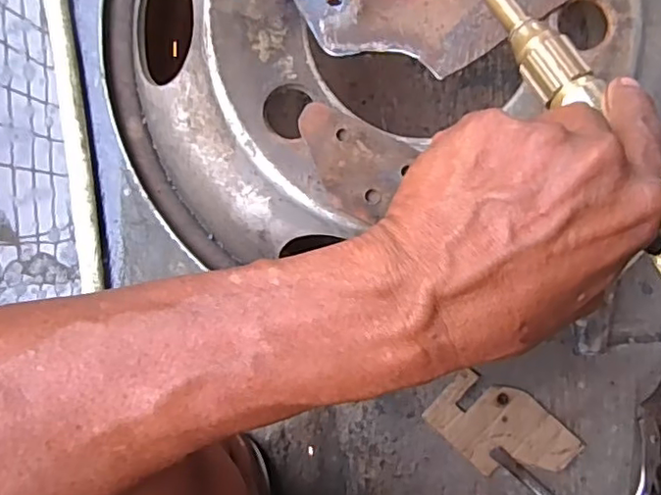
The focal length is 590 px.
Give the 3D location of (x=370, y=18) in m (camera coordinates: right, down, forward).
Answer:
(0.025, -0.144, 0.378)

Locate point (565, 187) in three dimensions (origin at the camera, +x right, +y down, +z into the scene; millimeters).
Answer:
(77, -19, 193)

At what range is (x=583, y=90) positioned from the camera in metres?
0.268

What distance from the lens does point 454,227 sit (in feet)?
0.653

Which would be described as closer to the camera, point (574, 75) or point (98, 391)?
point (98, 391)

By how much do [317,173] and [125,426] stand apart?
0.742 feet

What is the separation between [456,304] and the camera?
0.648 ft

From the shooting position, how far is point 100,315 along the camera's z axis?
0.196 meters

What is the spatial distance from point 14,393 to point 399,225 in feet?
0.449

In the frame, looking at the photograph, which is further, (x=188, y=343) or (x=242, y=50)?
(x=242, y=50)

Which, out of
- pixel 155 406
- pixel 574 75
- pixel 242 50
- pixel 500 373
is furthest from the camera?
pixel 500 373

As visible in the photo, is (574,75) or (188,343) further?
(574,75)

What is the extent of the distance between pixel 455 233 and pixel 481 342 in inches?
1.56

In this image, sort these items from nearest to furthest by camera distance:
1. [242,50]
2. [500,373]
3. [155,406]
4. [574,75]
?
[155,406], [574,75], [242,50], [500,373]

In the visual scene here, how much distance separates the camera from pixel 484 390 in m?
0.602

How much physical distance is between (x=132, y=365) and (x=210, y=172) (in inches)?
8.98

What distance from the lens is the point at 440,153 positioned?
0.692 feet

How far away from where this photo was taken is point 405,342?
19.8 centimetres

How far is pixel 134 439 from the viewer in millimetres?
189

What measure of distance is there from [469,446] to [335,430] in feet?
0.459

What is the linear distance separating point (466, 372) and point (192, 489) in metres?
0.395

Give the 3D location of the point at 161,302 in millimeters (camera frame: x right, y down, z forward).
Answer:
(-58, 19, 201)

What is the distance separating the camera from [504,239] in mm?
195
